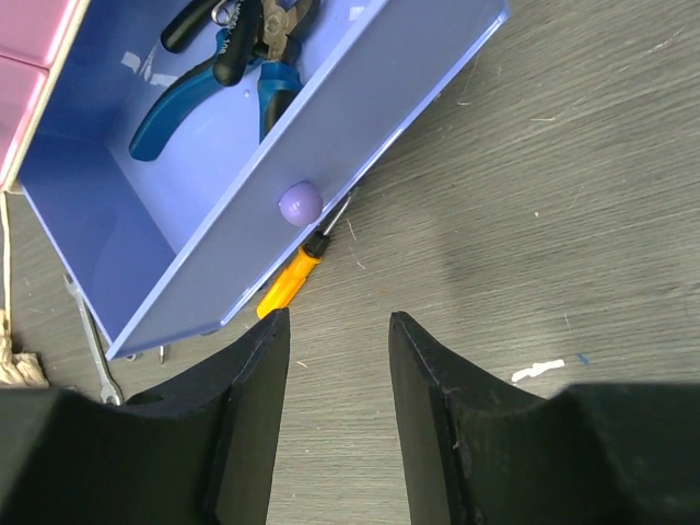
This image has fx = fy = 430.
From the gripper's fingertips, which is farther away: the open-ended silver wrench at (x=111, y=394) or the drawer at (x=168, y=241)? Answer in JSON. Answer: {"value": "open-ended silver wrench"}
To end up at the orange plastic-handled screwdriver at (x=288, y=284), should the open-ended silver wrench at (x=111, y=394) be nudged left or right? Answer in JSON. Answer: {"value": "right"}
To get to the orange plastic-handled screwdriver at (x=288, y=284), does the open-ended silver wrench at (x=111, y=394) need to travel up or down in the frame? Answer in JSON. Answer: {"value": "up"}
